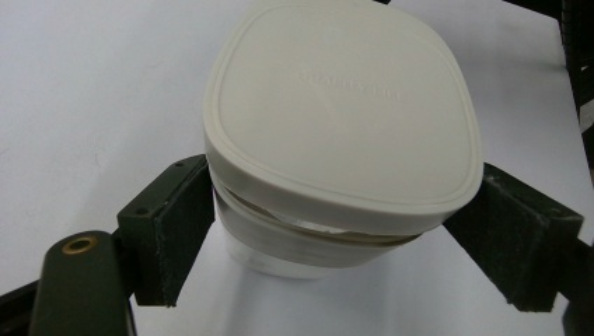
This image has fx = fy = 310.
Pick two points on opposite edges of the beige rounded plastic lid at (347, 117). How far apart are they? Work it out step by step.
True span ≈ 7.0 cm
Endpoints: (205, 117), (474, 117)
Apparent span = 474 − 205 = 269 px
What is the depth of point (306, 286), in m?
0.174
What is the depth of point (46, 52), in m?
0.215
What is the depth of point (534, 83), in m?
0.275
